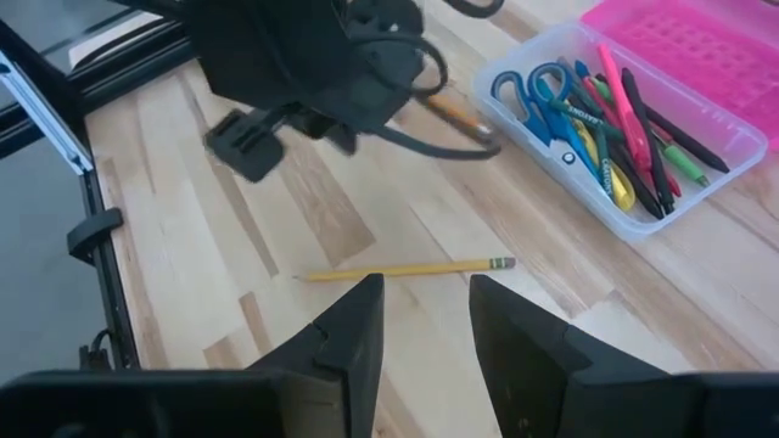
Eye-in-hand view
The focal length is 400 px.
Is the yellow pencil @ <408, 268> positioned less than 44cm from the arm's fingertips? Yep.
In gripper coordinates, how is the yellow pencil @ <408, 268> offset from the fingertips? 0.5cm to the right / 10.2cm down / 21.0cm forward.
